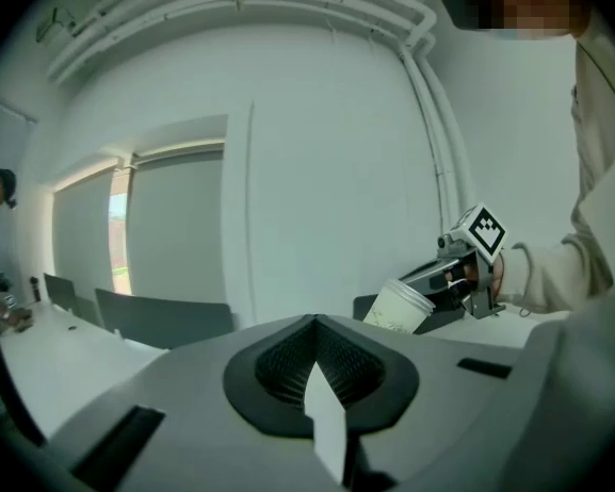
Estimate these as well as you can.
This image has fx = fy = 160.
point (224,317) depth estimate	51.2 centimetres
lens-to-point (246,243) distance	59.7 centimetres
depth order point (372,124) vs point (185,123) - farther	point (372,124)
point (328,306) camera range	65.8 centimetres
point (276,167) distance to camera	60.5 centimetres
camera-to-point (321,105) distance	61.6 centimetres
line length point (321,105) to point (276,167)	40.0 centimetres
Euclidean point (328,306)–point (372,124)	90.7 centimetres
